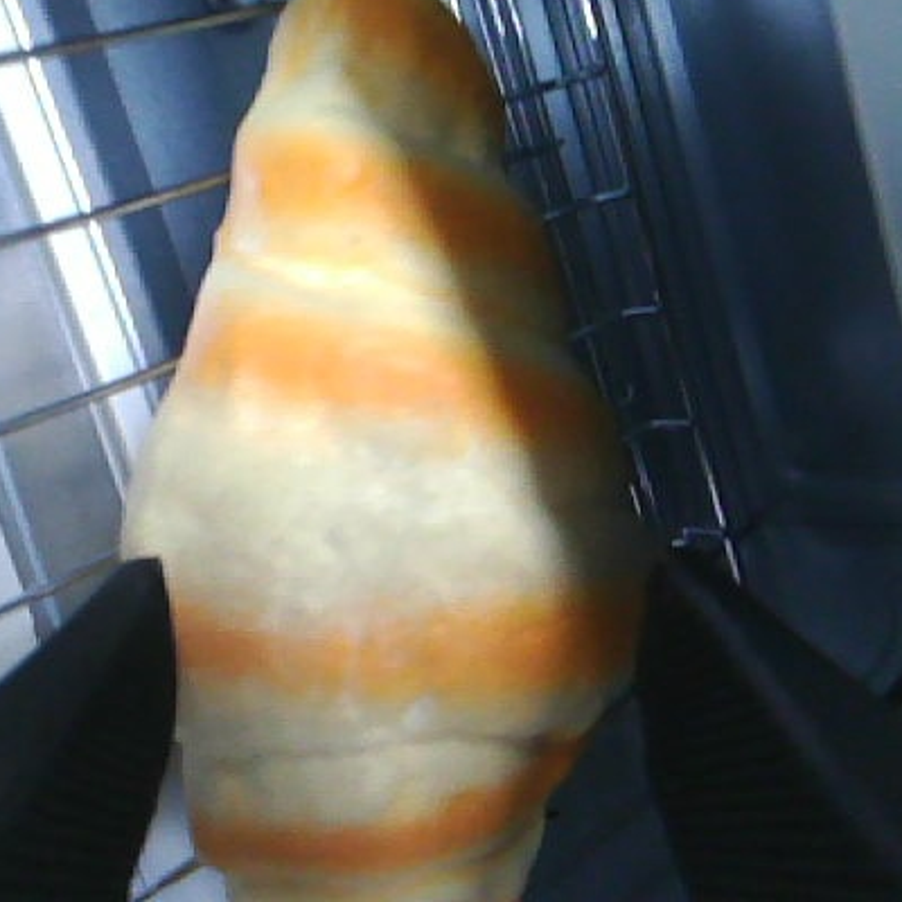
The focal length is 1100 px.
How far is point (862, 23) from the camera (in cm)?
7.4
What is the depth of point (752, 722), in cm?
9.0
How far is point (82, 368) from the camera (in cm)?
20.6
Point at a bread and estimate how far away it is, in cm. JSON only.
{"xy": [382, 497], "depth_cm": 11.7}
